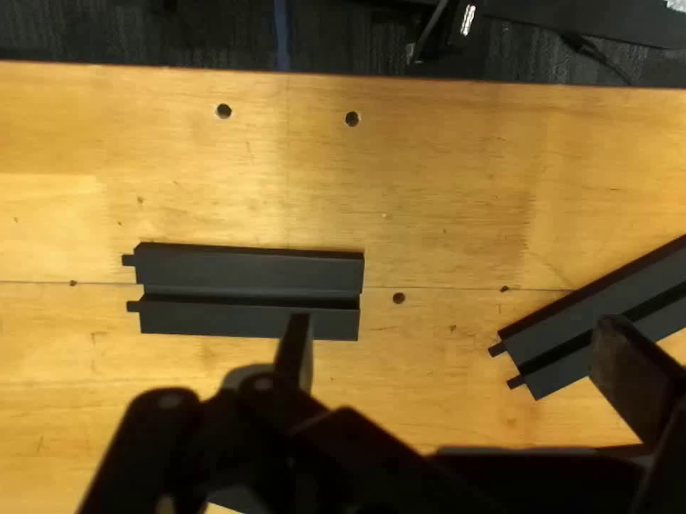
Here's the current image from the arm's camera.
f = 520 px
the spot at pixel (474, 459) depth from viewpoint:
4 inches.
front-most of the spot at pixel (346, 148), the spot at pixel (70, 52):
The spot at pixel (346, 148).
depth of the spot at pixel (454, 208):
14 inches.
